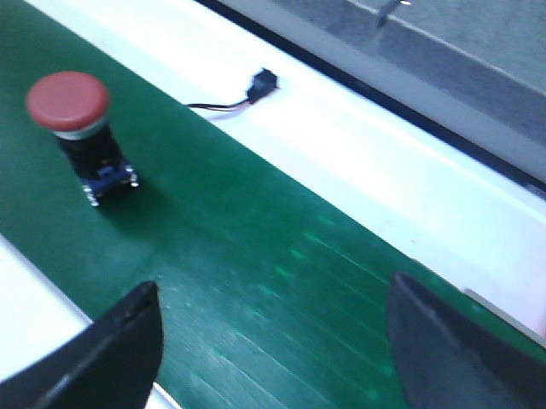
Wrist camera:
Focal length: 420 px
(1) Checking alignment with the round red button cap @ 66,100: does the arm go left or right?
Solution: left
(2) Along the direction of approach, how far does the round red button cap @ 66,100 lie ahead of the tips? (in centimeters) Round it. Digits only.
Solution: 10
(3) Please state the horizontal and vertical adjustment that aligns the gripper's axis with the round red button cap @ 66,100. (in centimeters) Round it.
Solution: 10 to the left / 4 up
